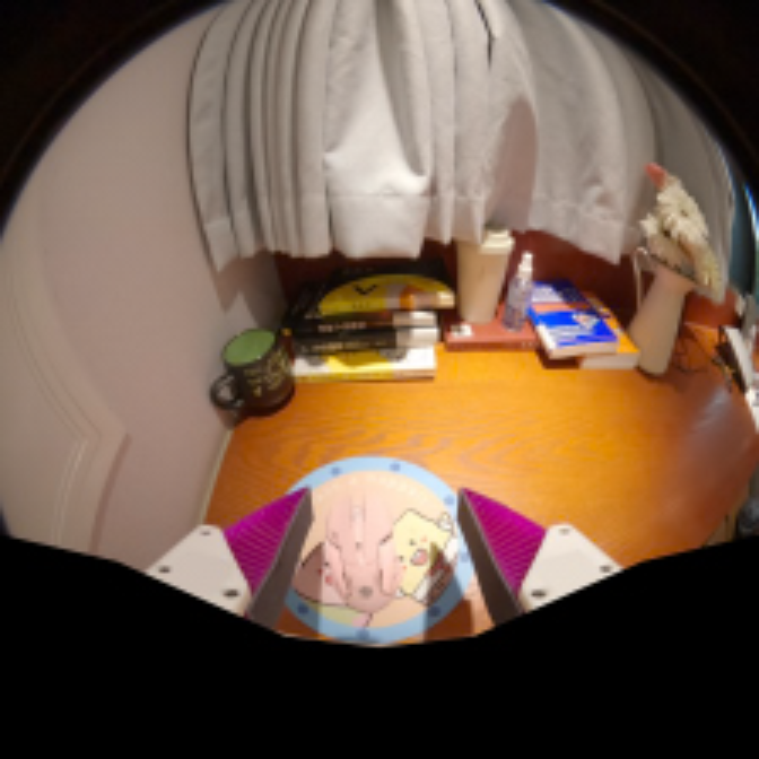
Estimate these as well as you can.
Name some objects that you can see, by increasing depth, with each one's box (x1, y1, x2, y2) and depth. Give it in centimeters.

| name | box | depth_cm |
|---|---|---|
| pink computer mouse | [325, 495, 403, 613] | 22.0 |
| round cartoon placemat | [285, 457, 474, 644] | 26.8 |
| black mug | [210, 329, 295, 420] | 35.8 |
| book | [579, 291, 640, 369] | 38.9 |
| beige tumbler | [457, 230, 515, 322] | 39.8 |
| clear spray bottle | [501, 251, 532, 332] | 40.6 |
| book | [291, 346, 437, 383] | 42.6 |
| book | [291, 325, 440, 356] | 42.9 |
| book | [529, 278, 620, 359] | 43.8 |
| book | [315, 258, 454, 315] | 45.3 |
| book | [281, 281, 437, 339] | 45.6 |
| book | [440, 302, 539, 352] | 46.1 |

